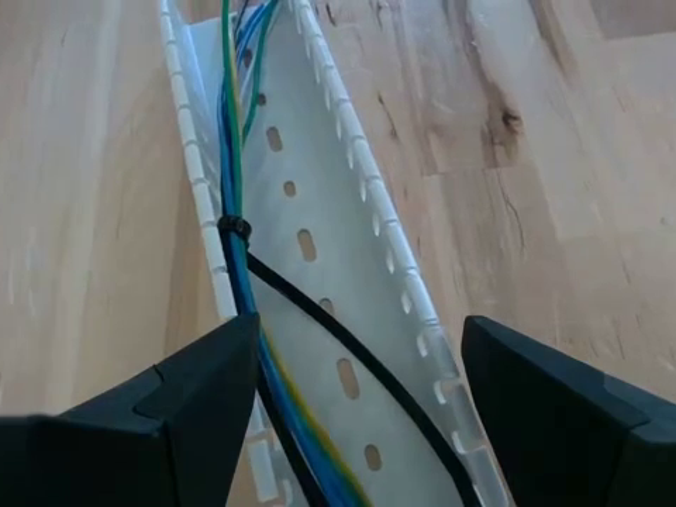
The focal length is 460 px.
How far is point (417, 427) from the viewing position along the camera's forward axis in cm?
14.3

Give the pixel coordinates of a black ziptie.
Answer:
(237, 230)

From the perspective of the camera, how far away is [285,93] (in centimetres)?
19.7

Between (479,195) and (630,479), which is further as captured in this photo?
(479,195)

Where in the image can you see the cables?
(237, 155)

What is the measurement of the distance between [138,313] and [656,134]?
0.21m

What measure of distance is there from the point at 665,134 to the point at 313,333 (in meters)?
0.16

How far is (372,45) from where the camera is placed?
20.6 cm

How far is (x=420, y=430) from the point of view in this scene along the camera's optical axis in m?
0.14

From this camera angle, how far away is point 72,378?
155mm

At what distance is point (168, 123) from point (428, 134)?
0.365 ft

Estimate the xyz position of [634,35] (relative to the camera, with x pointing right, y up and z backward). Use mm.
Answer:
(127, 93, -199)

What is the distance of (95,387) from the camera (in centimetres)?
15.3

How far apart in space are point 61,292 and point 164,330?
1.78 inches

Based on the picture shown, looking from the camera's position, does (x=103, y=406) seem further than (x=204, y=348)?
No

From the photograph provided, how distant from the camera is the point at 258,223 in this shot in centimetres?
17.4

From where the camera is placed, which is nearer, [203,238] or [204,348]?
[204,348]

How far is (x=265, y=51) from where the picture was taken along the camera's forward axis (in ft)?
0.68

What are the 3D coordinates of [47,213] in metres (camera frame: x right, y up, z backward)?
(-0.119, 0.016, -0.181)
